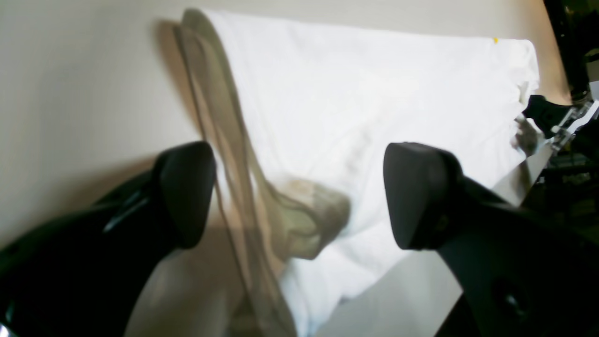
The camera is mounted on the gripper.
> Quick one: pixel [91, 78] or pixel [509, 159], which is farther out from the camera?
pixel [509, 159]
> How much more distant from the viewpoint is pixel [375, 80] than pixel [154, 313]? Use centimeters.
around 9.6 centimeters
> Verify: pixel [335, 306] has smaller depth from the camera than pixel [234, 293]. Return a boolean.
false
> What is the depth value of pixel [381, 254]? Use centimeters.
around 18.6 centimeters
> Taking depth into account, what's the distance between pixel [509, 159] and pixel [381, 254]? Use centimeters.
around 33.1 centimeters
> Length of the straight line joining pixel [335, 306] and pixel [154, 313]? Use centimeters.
around 10.3 centimeters
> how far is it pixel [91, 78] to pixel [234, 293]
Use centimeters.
around 11.5 centimeters
